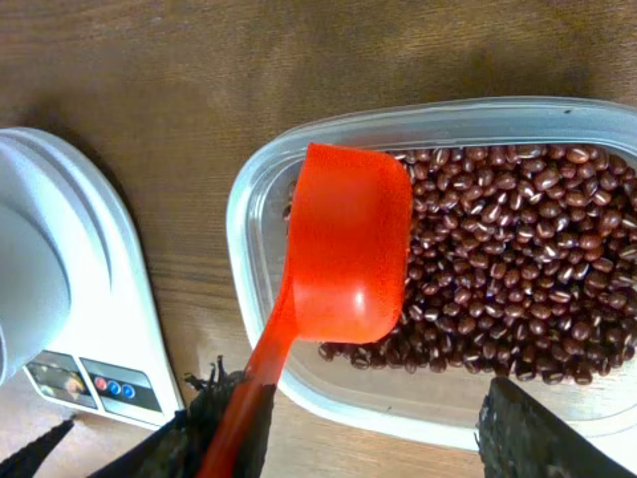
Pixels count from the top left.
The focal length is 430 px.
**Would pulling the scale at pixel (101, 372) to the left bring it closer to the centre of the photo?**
No

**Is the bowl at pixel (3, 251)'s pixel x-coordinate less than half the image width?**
Yes

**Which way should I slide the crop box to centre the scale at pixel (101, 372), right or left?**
Left

